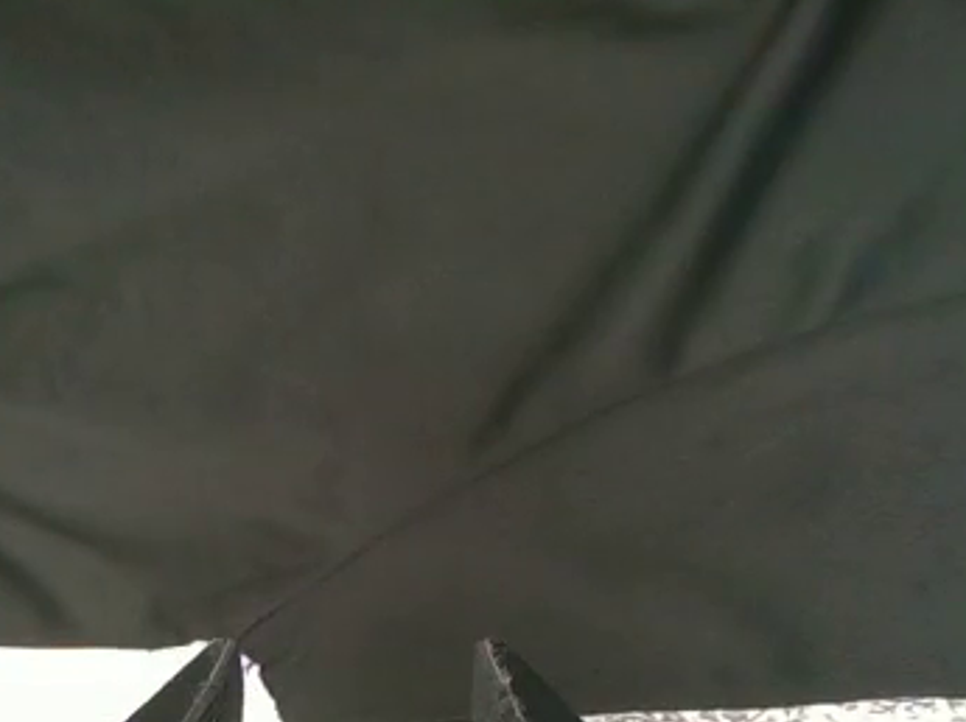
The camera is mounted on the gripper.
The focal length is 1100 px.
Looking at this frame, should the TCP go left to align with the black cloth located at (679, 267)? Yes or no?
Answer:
No.
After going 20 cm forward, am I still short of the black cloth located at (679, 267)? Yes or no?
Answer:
No.
